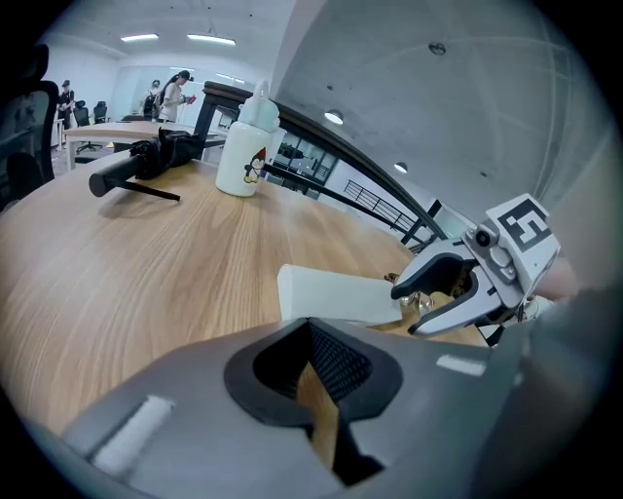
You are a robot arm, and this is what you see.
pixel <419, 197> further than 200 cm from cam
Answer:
yes
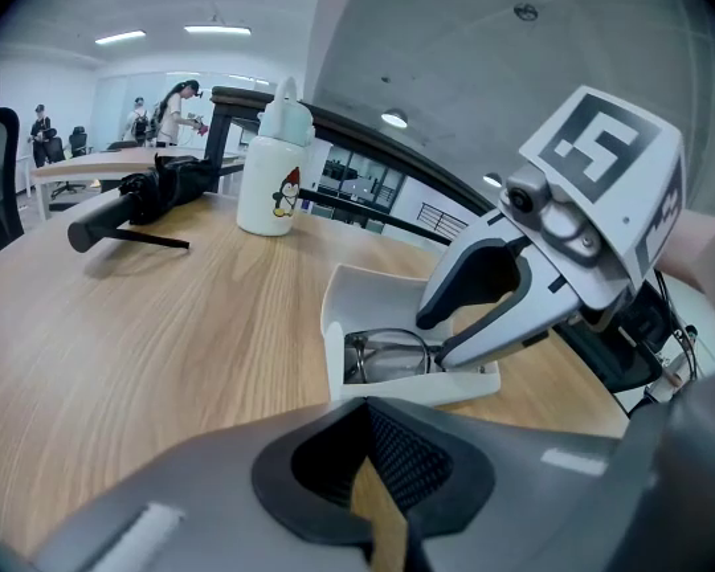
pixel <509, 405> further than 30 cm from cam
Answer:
no
